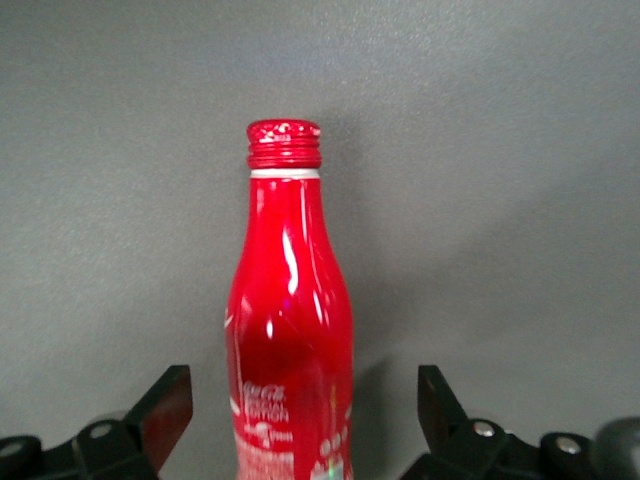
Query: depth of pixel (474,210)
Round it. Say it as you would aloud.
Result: Eighteen centimetres.
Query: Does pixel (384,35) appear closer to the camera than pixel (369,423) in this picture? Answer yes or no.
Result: Yes.
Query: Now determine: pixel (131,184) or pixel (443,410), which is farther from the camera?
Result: Pixel (131,184).
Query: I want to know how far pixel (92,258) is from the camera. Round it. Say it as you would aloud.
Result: Eighteen centimetres.
